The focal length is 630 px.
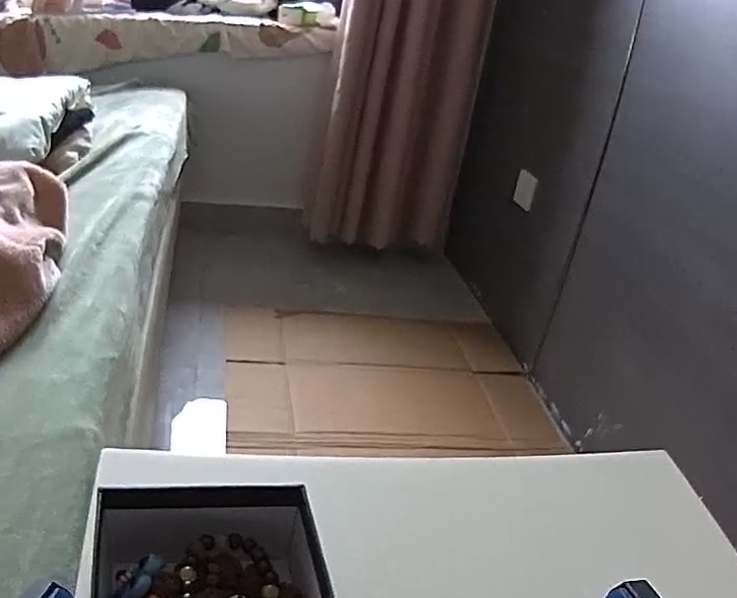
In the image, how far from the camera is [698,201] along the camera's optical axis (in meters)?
0.91

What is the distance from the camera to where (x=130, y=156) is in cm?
97.1

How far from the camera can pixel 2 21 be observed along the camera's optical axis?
4.642ft

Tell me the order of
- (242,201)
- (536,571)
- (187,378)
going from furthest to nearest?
(242,201) → (187,378) → (536,571)

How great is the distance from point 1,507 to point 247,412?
82.8 centimetres

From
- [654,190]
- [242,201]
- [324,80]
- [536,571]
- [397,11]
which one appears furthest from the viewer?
[242,201]

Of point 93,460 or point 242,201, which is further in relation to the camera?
point 242,201

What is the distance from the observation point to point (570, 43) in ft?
4.26

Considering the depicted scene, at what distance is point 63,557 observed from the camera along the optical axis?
0.958ft

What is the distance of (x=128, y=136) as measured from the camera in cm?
106.3

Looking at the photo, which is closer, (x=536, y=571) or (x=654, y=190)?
(x=536, y=571)

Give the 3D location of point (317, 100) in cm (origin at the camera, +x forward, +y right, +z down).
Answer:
(172.9, -13.8, -57.3)

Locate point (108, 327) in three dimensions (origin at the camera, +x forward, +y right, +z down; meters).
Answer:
(0.521, -0.230, 0.021)

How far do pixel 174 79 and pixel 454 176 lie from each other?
2.769 feet

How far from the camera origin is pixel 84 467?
1.180 feet

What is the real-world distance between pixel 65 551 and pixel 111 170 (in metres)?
0.71

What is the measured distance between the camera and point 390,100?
1.63 metres

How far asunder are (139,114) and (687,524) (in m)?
1.24

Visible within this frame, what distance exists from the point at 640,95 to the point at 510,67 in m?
0.60

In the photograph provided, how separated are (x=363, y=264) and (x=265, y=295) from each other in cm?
37.1

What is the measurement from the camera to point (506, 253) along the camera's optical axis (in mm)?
1570

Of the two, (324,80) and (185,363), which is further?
(324,80)

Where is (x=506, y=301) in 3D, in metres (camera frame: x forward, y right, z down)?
(1.555, 0.347, 0.001)
